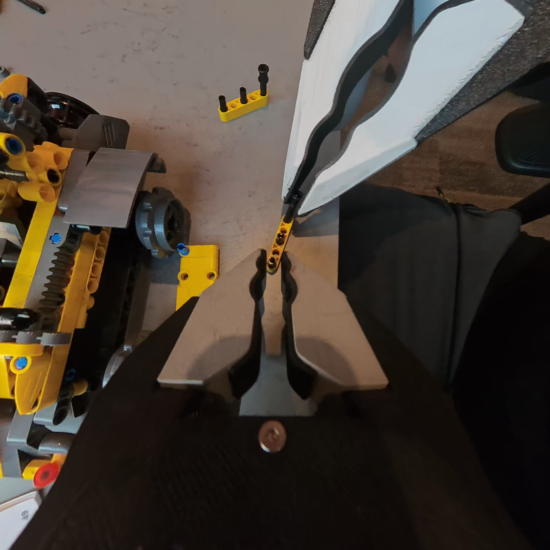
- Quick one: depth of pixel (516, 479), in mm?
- approx. 170 mm
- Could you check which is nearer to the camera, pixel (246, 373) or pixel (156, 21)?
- pixel (246, 373)
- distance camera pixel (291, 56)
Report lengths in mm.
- approx. 189 mm
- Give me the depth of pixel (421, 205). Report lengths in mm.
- approx. 277 mm
